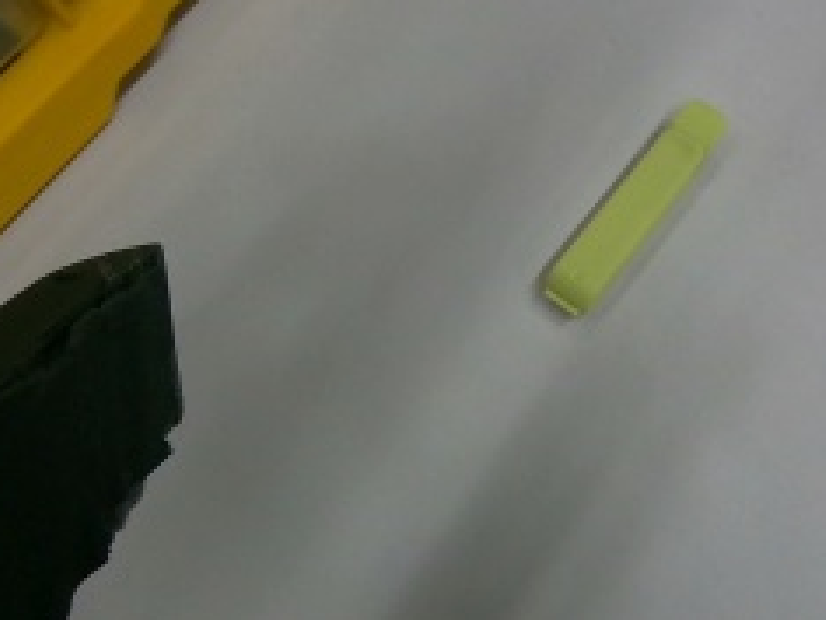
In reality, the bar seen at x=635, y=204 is 1.4 cm wide.
